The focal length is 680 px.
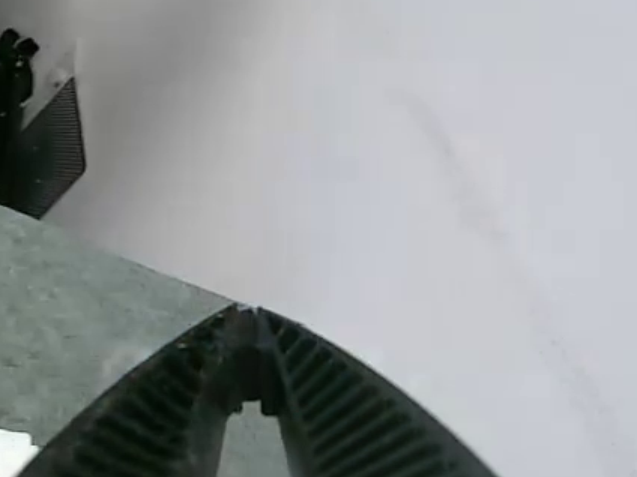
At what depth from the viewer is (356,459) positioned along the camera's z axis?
9.4cm

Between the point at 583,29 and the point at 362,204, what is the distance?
0.773 feet

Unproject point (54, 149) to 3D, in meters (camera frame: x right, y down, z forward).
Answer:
(-0.445, -0.151, 1.141)

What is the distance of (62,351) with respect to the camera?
0.452m

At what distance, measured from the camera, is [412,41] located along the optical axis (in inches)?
25.17

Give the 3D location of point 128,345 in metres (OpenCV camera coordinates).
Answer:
(-0.139, 0.079, 0.499)

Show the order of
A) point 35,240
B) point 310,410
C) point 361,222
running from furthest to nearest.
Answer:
1. point 361,222
2. point 35,240
3. point 310,410

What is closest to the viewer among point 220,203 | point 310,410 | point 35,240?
point 310,410

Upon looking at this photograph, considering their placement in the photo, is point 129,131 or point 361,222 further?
point 129,131

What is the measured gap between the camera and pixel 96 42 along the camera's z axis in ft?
3.646

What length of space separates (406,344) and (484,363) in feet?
0.244

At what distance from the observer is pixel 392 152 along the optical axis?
62.6 centimetres

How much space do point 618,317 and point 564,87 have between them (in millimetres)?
178

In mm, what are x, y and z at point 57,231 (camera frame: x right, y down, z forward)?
(-200, -5, 519)

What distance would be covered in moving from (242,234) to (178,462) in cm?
66.4

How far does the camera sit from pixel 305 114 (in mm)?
725

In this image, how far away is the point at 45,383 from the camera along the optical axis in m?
0.429

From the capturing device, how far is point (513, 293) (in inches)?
20.08

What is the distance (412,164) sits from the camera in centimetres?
60.7

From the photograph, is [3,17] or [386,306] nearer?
[386,306]

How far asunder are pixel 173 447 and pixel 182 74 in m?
0.872

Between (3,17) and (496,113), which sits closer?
(496,113)

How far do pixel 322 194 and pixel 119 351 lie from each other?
271mm
